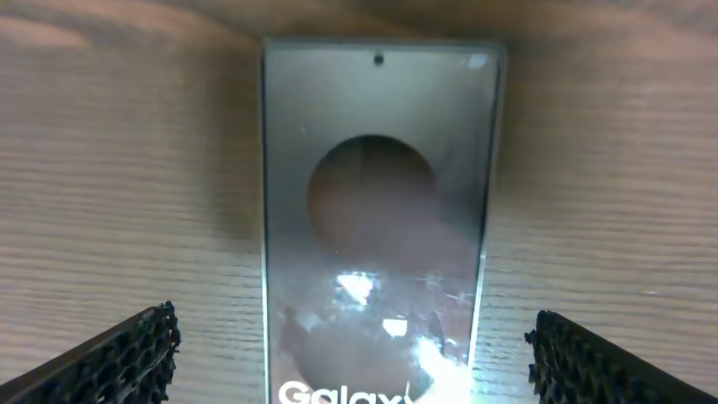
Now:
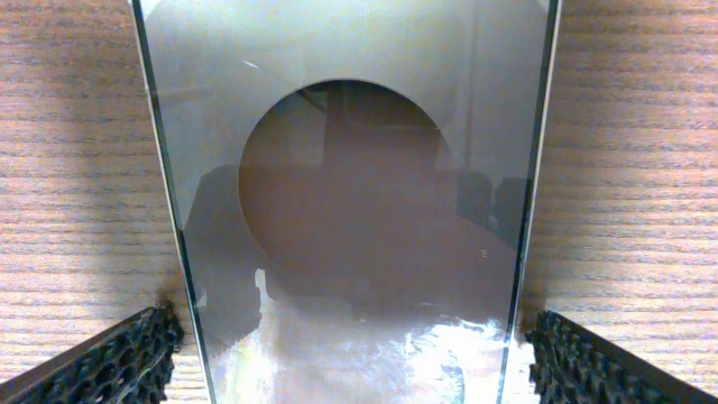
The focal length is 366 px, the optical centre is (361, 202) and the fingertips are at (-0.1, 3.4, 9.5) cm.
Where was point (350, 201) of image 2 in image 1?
[372, 210]
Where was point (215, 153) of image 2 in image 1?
[296, 173]
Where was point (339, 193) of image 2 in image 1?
[366, 205]
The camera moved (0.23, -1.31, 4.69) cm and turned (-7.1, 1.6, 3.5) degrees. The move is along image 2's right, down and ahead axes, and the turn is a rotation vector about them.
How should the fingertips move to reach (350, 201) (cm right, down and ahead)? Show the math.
In image 1: (372, 210)
Lens distortion: small
Without the rotation = (372, 210) rotated by (7.1, -1.6, -3.5) degrees = (361, 164)
Parallax in y = 164 - 201 = -37 px
Pixels from centre = 164 - 202 = -38 px
Depth = (focal length * move down - pixels from centre * move ahead) / parallax = (366 * (-1.31) - (-38) * 4.69) / (-37) = (-479.46 - (-178.22)) / (-37) = -301.24 / (-37) = 8.1 cm
Right of the camera = (x - centre x) * depth / focal length = (350 - 361) * 8.1 / 366 = -0.2 cm
Down from the camera = (y - centre y) * depth / focal length = (201 - 202) * 8.1 / 366 = 0.0 cm
Offset = (right, down, depth) - fingertips = (-0.2, 0.0, 8.1) - (-0.1, 3.4, 9.5) = (-0.1, -3.4, -1.4) cm
Between the fingers? no
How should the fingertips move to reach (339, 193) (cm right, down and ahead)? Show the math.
In image 1: (366, 205)
Lens distortion: small
Without the rotation = (366, 205) rotated by (7.1, -1.6, -3.5) degrees = (355, 159)
Parallax in y = 159 - 193 = -34 px
Pixels from centre = 159 - 202 = -43 px
Depth = (focal length * move down - pixels from centre * move ahead) / parallax = (366 * (-1.31) - (-43) * 4.69) / (-34) = (-479.46 - (-201.67)) / (-34) = -277.79 / (-34) = 8.2 cm
Right of the camera = (x - centre x) * depth / focal length = (339 - 361) * 8.2 / 366 = -0.5 cm
Down from the camera = (y - centre y) * depth / focal length = (193 - 202) * 8.2 / 366 = -0.2 cm
Offset = (right, down, depth) - fingertips = (-0.5, -0.2, 8.2) - (-0.1, 3.4, 9.5) = (-0.4, -3.6, -1.3) cm
Between the fingers? no
